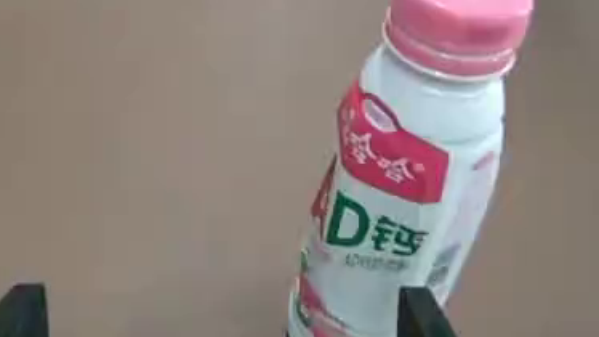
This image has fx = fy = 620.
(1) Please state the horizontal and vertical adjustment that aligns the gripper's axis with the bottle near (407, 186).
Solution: Right: 5.6 centimeters; up: 1.5 centimeters
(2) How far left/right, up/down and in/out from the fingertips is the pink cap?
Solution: Right: 6.4 centimeters; up: 7.2 centimeters; forward: 2.6 centimeters
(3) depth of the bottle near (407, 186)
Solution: 20.2 centimeters
